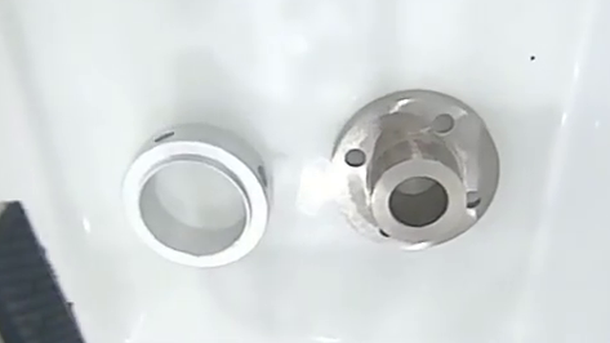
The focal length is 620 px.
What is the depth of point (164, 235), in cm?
21.7
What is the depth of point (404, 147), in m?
0.188
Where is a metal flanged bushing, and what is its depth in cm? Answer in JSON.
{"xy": [414, 160], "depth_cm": 18.4}
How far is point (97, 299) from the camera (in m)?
0.248
